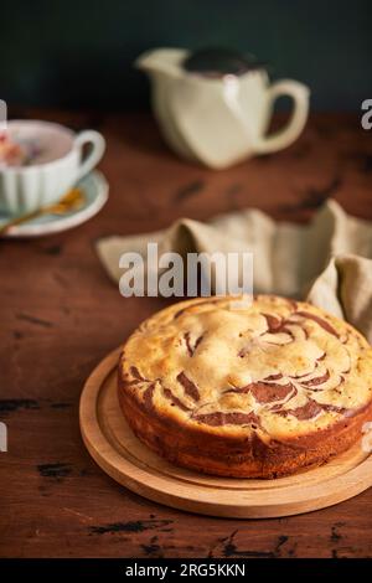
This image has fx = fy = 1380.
1. I want to know how far the teapot spout is from the camera. A rough figure will do.
about 1.6 meters
2. how far point <0, 140> from the teapot spout seen at <161, 61>
A rough figure will do.
about 0.2 meters
3. Camera-to-teapot lid range? A rough figure will do.
about 1.6 meters
